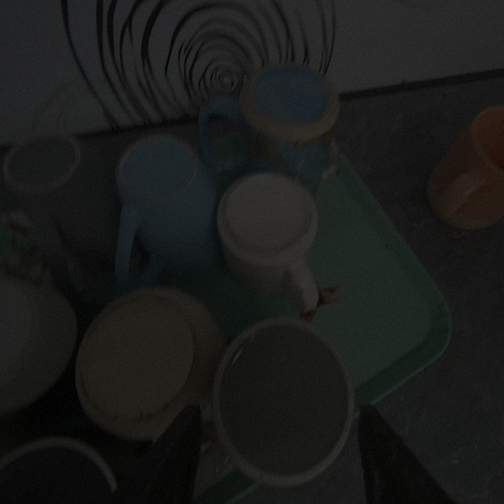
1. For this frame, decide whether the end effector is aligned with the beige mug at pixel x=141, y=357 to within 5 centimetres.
nope
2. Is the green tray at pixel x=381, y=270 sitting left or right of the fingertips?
right
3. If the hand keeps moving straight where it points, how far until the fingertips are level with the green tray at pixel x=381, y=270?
about 20.3 centimetres
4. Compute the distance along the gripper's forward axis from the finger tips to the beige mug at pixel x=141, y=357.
about 6.4 centimetres
